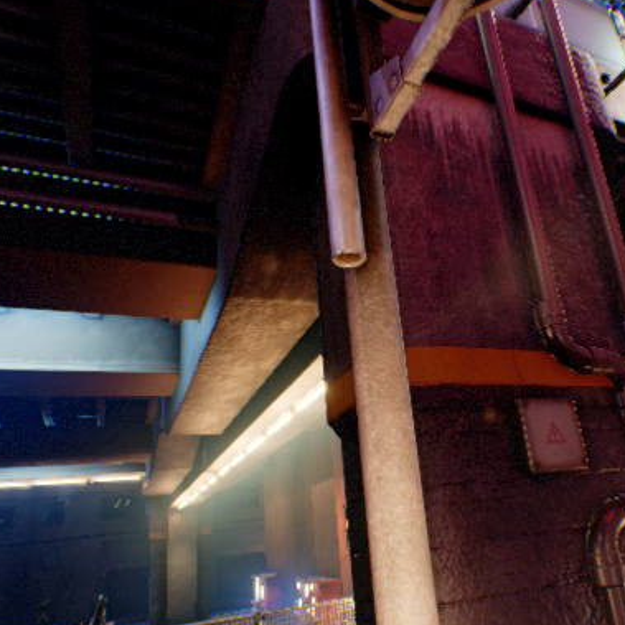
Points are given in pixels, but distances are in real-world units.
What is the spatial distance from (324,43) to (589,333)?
3804 mm

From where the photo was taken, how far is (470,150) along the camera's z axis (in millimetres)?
5185

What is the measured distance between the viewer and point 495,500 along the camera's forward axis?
3.80m

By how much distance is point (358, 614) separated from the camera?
4.32m

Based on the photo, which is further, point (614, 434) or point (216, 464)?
point (216, 464)

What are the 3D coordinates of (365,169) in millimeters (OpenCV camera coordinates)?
(234, -593, 2241)

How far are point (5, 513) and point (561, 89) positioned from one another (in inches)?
1784

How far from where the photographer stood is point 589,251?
5213 mm

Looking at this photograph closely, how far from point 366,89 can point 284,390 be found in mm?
8108

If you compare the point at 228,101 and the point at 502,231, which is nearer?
the point at 502,231

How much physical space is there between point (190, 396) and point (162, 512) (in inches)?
879

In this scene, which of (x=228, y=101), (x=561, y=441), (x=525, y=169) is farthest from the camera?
(x=228, y=101)

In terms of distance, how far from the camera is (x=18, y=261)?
814cm

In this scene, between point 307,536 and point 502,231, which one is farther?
point 307,536

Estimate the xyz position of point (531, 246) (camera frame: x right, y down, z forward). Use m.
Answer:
(2.01, -0.60, 4.62)

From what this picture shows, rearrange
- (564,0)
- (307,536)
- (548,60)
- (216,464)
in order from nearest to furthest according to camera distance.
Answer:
(548,60)
(564,0)
(216,464)
(307,536)

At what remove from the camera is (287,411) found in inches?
444

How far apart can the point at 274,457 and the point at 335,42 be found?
2903 cm

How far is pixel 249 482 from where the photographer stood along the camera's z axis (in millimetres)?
44068

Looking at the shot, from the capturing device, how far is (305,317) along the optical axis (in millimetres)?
8336

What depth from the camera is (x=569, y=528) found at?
3893 millimetres

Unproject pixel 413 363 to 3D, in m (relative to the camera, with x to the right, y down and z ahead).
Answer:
(0.80, 0.41, 4.05)

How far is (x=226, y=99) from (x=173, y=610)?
29.7m
